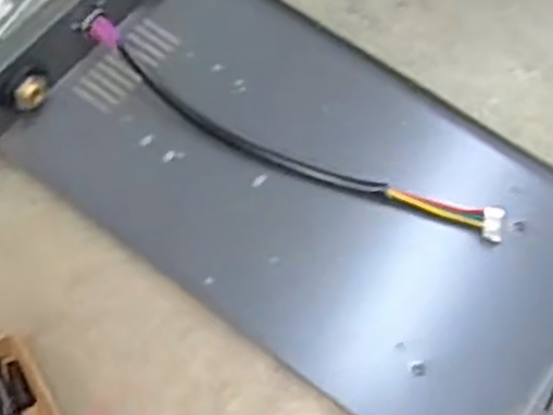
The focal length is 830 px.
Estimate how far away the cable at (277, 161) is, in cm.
69.5
